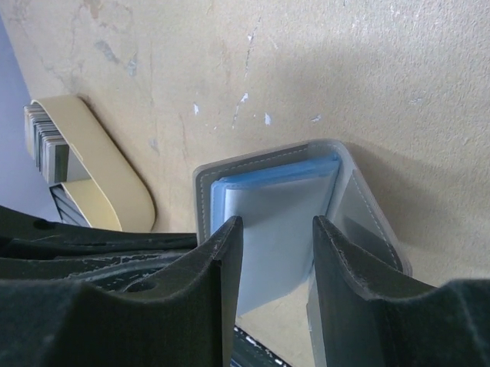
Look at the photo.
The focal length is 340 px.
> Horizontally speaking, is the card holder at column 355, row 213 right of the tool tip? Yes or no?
Yes.
